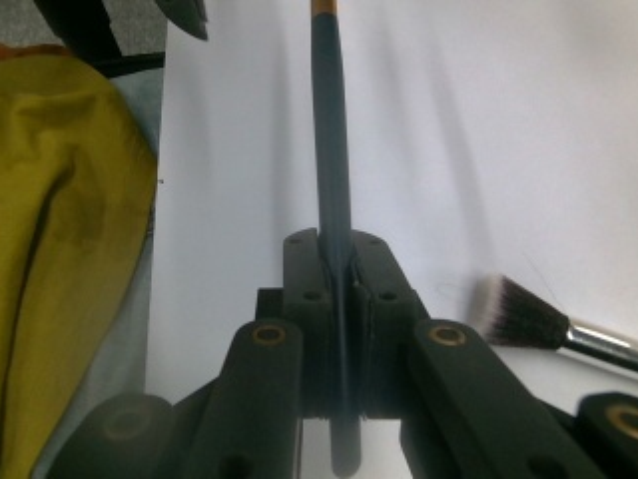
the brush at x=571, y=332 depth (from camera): 0.161 m
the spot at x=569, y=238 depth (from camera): 0.180 m
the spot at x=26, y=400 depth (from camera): 0.220 m
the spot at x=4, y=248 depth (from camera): 0.222 m
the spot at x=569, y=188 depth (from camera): 0.185 m
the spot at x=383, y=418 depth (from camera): 0.084 m
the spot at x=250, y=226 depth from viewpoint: 0.192 m
